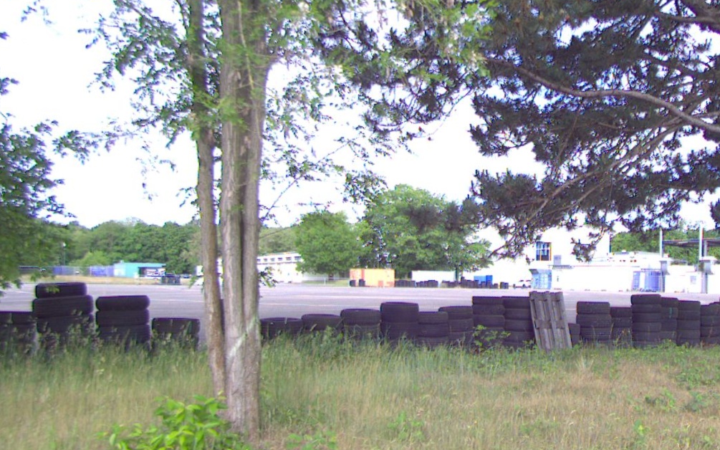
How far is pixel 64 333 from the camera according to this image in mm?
8613

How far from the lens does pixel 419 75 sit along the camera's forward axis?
299 centimetres

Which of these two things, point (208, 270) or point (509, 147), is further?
point (509, 147)

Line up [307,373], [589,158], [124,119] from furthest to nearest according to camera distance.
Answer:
1. [589,158]
2. [307,373]
3. [124,119]

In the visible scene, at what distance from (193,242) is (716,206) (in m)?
16.6

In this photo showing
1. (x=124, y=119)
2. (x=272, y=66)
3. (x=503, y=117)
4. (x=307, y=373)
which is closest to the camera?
(x=272, y=66)

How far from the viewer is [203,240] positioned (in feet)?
17.6

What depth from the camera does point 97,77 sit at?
6489mm

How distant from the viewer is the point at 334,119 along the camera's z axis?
5.72m

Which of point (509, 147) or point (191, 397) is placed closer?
point (191, 397)

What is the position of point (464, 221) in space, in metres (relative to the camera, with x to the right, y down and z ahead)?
(1.49, -0.05, 9.88)

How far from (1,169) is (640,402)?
23.8 feet

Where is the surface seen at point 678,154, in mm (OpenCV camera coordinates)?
(6467, -1418, 13696)

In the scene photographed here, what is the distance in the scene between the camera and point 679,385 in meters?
6.93

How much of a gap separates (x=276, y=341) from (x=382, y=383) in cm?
183

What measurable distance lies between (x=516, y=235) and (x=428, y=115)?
2.50 meters

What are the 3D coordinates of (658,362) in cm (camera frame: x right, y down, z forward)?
(383, 169, 852)

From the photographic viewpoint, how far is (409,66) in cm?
304

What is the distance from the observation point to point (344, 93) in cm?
569

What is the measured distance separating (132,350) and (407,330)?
416 cm

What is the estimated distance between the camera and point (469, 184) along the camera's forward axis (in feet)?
34.5

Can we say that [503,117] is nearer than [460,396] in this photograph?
No

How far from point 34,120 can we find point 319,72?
636cm
